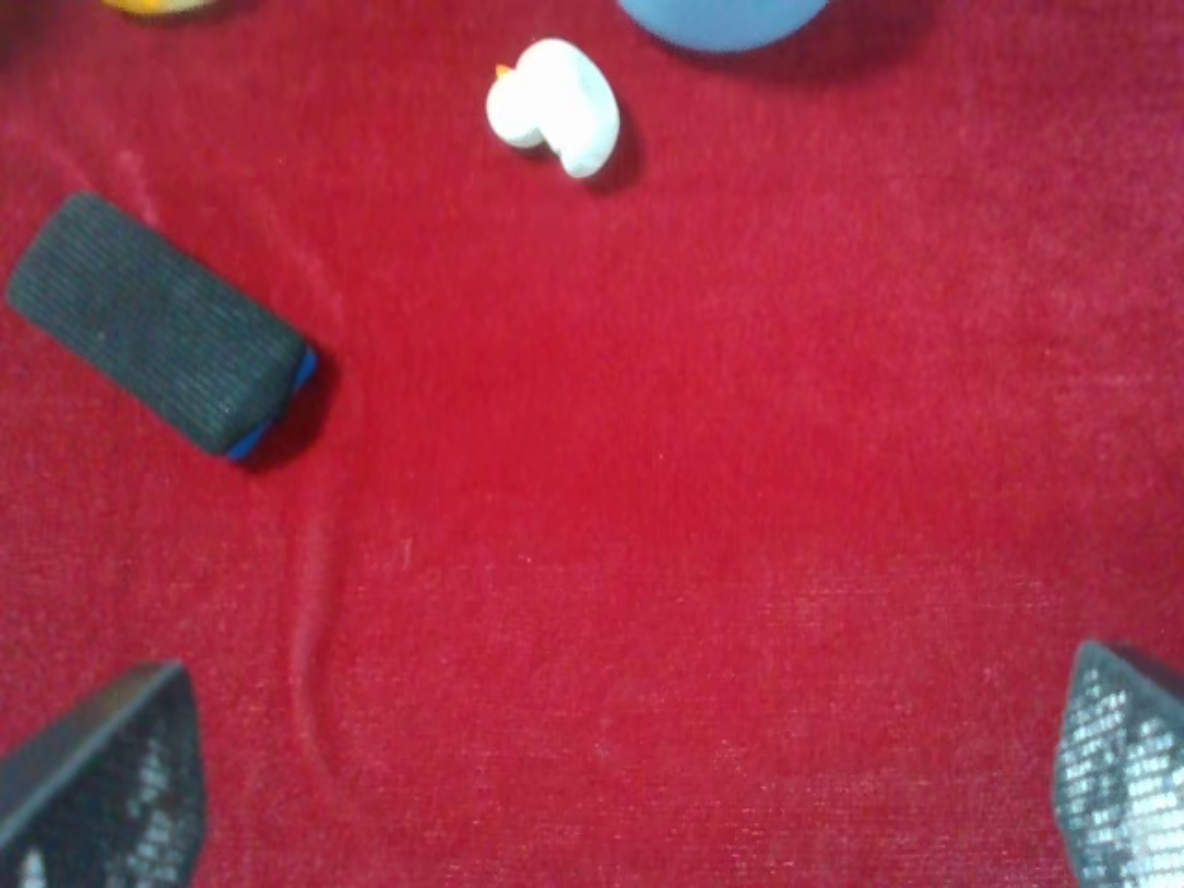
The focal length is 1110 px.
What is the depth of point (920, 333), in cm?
43.2
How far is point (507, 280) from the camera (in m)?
0.447
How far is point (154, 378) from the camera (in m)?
0.415
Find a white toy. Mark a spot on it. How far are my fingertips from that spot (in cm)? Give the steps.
Where the fingertips would meet: at (631, 736), depth ≈ 12.0 cm
White toy: at (552, 100), depth ≈ 42.8 cm
Forward = object depth − fingertip depth = 42.8 − 12.0 = 30.8 cm
Right of the fingertips ≈ -1.8 cm
Down from the fingertips ≈ -16.4 cm
Total distance = √(forward² + right² + down²) = √(30.8² + (-1.8)² + (-16.4)²) = 34.9 cm
